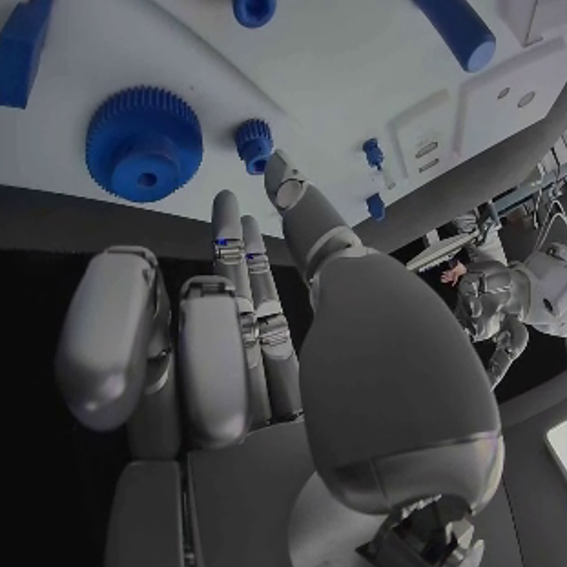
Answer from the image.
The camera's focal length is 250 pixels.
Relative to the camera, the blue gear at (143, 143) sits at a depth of 92 mm.
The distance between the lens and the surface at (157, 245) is 220 mm.
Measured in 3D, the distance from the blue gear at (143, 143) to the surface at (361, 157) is 169 mm.
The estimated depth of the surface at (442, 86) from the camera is 131 mm.
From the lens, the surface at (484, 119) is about 165 mm away.
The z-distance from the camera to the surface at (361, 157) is 194 mm.
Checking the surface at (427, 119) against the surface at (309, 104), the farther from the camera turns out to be the surface at (427, 119).
